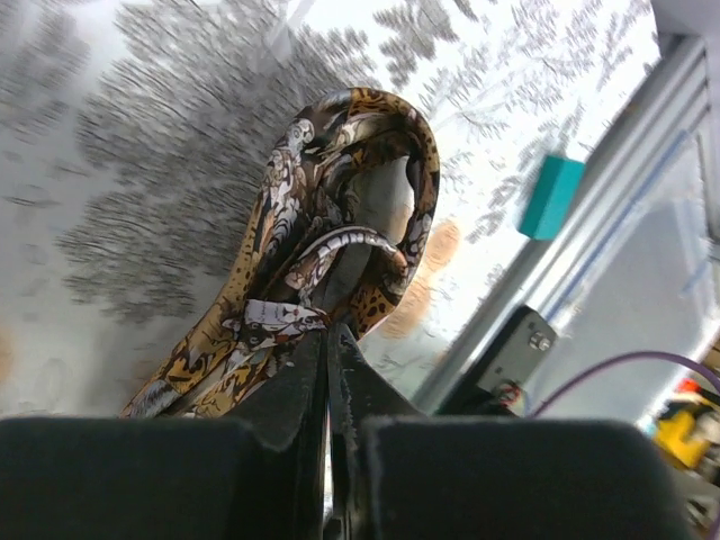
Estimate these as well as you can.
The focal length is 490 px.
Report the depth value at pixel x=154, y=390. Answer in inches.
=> roughly 6.7 inches
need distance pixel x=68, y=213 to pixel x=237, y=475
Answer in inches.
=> roughly 6.0 inches
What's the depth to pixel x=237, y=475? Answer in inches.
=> roughly 1.3 inches
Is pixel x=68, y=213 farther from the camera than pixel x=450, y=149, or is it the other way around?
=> pixel x=450, y=149
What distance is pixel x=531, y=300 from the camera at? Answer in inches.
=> roughly 14.2 inches
